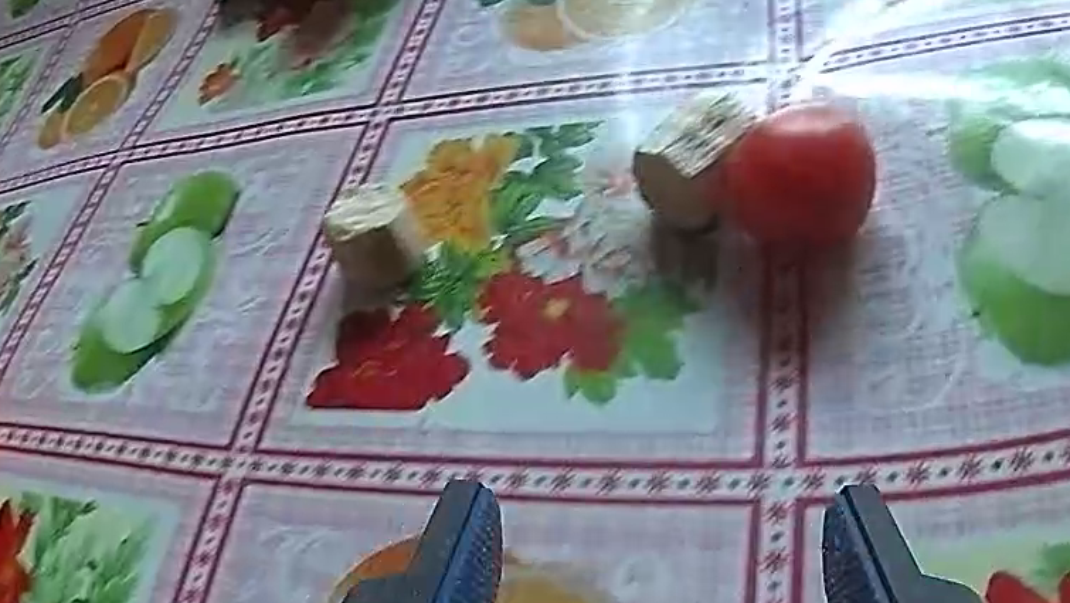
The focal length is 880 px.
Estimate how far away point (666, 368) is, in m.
0.179
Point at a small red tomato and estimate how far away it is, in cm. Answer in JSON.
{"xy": [800, 176], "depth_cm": 17.6}
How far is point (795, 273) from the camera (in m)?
0.187
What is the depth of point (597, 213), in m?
0.213
